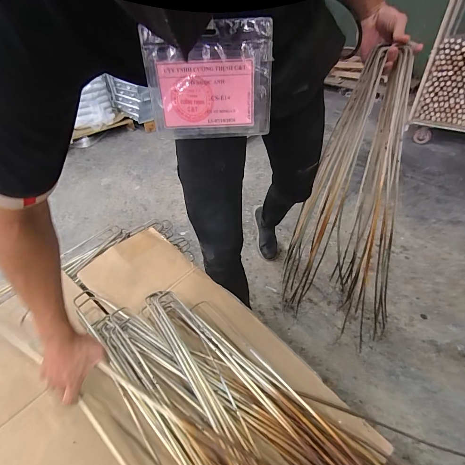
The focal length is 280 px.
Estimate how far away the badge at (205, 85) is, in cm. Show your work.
Edges: (143, 61), (273, 61)
Real size ≈ 10.8 cm
Size in pixels = 273 - 143 = 130 px
Depth = focal length · real size / size in pixels = 280 · 10.8 / 130 = 23.3 cm
